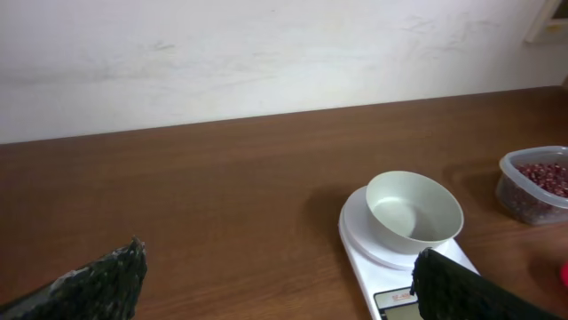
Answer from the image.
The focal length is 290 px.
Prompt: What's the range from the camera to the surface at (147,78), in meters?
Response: 0.565 m

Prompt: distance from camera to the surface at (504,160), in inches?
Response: 18.2 in

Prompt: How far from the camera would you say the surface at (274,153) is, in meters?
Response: 0.575 m

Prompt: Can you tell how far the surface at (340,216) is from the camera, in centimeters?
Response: 42.9 cm

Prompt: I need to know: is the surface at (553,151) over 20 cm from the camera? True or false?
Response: true

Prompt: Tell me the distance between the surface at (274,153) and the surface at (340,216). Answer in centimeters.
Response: 20.4 cm

